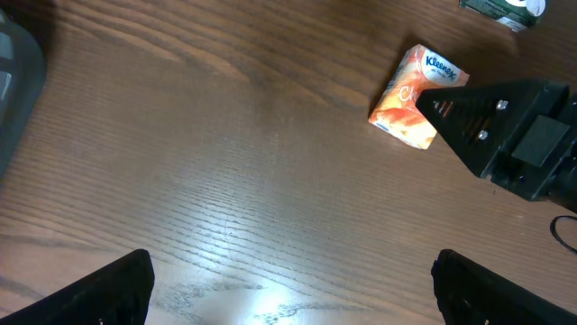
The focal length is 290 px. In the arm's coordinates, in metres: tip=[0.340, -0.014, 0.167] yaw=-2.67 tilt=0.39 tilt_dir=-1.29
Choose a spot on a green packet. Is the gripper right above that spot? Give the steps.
Green packet: pixel (517, 13)
Going straight down, the gripper lands at: (273, 186)
Gap right in the picture ≈ 0.207 m
Gap up in the picture ≈ 0.154 m
Picture right, in the arm's axes = (cos(yaw), sin(yaw)) = (cos(-2.67), sin(-2.67)) = (-0.891, -0.454)
Picture up, in the arm's axes = (-sin(yaw), cos(yaw)) = (0.454, -0.891)
Move = gap right × picture right + gap up × picture up = 0.207 × (-0.891, -0.454) + 0.154 × (0.454, -0.891) = (-0.115, -0.231) m
Target = tip + move = (0.340, -0.014) + (-0.115, -0.231) = (0.225, -0.245) m
Distance to move = √((-0.115)² + (-0.231)²) = 0.258 m
Lined up (within 0.02 m)? 0.258 ≥ 0.02, so no
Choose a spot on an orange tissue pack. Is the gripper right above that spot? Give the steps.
Orange tissue pack: pixel (425, 71)
Going straight down, the gripper lands at: (273, 186)
Gap right in the picture ≈ 0.123 m
Gap up in the picture ≈ 0.101 m
Picture right, in the arm's axes = (cos(yaw), sin(yaw)) = (cos(-2.67), sin(-2.67)) = (-0.891, -0.454)
Picture up, in the arm's axes = (-sin(yaw), cos(yaw)) = (0.454, -0.891)
Move = gap right × picture right + gap up × picture up = 0.123 × (-0.891, -0.454) + 0.101 × (0.454, -0.891) = (-0.064, -0.146) m
Target = tip + move = (0.340, -0.014) + (-0.064, -0.146) = (0.276, -0.160) m
Distance to move = √((-0.064)² + (-0.146)²) = 0.159 m
Lined up (within 0.02 m)? 0.159 ≥ 0.02, so no
